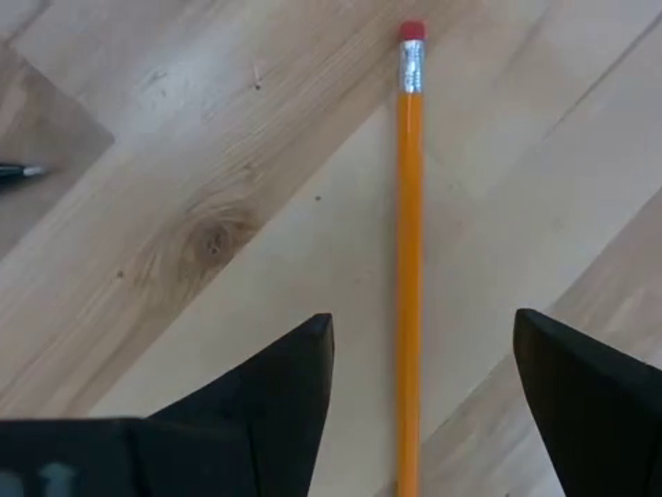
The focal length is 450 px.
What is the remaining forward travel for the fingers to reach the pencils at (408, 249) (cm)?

Approximately 3.2 centimeters.

